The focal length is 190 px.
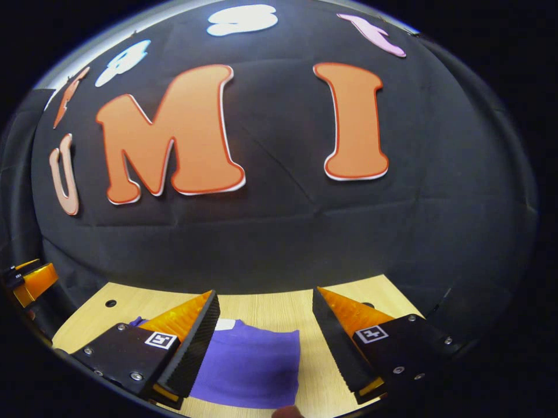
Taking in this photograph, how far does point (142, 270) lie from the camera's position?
0.446 m

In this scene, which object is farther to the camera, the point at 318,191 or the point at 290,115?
the point at 318,191

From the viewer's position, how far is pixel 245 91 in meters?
0.276

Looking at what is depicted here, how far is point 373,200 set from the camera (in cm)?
40.8

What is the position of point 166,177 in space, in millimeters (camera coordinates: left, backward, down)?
(224, -325, -75)

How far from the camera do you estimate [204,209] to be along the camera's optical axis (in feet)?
1.217

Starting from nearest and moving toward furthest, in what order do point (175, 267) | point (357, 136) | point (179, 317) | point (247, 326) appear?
point (179, 317), point (357, 136), point (247, 326), point (175, 267)

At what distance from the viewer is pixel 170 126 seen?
0.928 feet

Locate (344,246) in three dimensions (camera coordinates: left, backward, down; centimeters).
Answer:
(-17.4, -46.6, 11.0)

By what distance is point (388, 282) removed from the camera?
1.700 feet

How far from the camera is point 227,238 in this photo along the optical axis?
412 mm

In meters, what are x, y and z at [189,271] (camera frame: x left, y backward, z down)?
(0.247, -0.457, 0.200)

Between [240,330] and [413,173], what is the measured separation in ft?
2.048

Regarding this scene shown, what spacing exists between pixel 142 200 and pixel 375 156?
0.527 m

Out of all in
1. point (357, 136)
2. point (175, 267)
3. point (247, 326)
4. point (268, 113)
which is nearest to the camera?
point (268, 113)

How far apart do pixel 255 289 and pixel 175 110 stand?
1.870 feet

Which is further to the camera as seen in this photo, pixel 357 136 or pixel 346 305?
pixel 357 136

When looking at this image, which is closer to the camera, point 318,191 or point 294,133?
point 294,133

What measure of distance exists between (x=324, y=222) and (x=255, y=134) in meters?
0.260

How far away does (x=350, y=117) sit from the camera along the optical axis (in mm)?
316

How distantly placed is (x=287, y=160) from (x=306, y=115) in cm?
10.8

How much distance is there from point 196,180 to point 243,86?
229mm

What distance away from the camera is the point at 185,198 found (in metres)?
0.353
